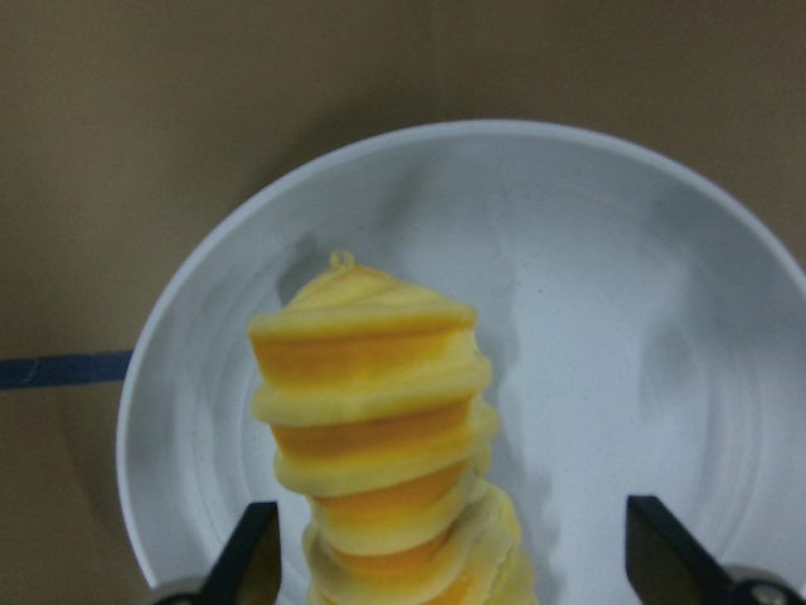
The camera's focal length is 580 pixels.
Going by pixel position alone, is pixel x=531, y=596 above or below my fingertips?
Below.
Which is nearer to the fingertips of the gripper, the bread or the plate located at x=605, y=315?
The bread.
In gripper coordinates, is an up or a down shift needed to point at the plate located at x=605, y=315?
Up.
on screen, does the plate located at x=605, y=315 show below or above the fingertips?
Above.
